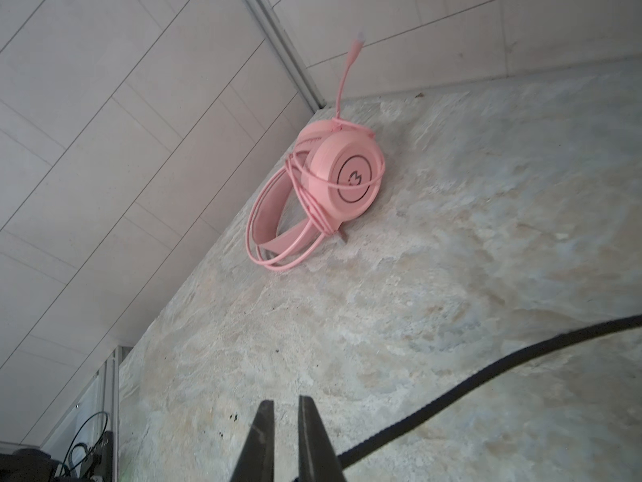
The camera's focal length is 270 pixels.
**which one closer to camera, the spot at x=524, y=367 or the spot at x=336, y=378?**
The spot at x=524, y=367

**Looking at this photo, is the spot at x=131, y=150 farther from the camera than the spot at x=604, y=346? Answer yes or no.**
Yes

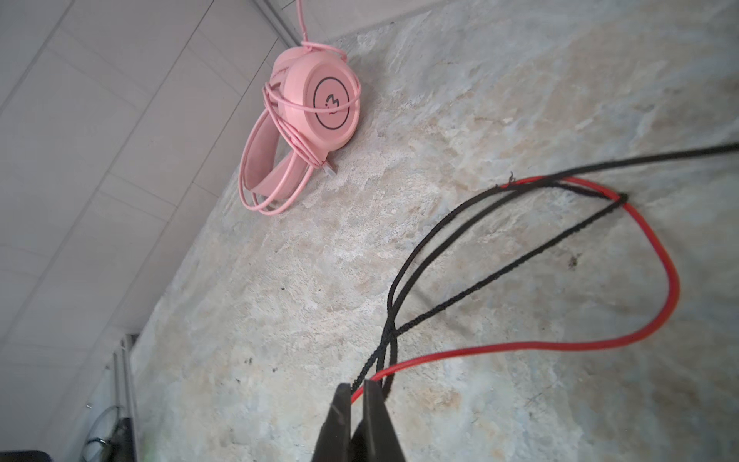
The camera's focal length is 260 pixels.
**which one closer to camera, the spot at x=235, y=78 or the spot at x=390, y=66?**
The spot at x=390, y=66

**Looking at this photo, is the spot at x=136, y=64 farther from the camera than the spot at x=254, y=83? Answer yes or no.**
No

